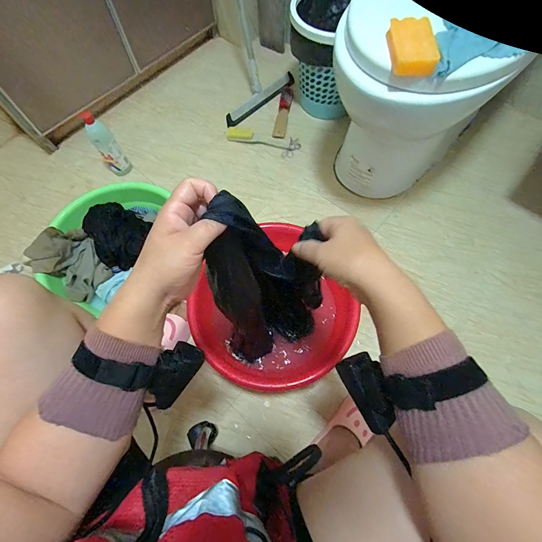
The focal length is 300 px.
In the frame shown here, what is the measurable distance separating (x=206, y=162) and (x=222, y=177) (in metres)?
0.078

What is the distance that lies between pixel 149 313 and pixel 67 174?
954 millimetres

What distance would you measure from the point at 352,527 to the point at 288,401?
0.391m

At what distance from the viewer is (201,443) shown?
1.848 ft

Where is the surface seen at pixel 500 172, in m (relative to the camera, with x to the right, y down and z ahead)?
(0.690, -0.295, 0.897)

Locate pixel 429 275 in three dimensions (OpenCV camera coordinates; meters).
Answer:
(0.420, 0.013, 0.794)

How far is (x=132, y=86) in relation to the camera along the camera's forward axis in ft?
3.370

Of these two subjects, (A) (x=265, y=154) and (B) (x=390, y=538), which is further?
(A) (x=265, y=154)

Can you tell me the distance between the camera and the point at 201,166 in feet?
3.057

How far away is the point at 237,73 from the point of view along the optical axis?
113.7cm

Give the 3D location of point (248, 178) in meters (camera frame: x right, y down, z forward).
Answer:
(-0.068, -0.283, 0.914)

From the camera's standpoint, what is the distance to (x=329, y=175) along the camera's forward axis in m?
0.905

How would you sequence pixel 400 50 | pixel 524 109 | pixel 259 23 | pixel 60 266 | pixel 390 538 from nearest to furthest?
1. pixel 390 538
2. pixel 400 50
3. pixel 60 266
4. pixel 524 109
5. pixel 259 23

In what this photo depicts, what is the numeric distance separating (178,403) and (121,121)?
913 mm

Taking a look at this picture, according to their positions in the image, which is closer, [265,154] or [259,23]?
[265,154]

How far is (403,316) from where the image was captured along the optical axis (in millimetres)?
249

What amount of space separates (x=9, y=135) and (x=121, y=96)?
396 millimetres

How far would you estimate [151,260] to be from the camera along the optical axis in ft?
0.925

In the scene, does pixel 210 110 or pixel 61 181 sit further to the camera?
pixel 210 110

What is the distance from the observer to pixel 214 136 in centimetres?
98.3

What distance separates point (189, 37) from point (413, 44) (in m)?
0.972

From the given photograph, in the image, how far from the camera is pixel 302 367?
66.8 centimetres

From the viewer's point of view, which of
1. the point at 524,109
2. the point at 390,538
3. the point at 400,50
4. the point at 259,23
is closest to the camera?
the point at 390,538
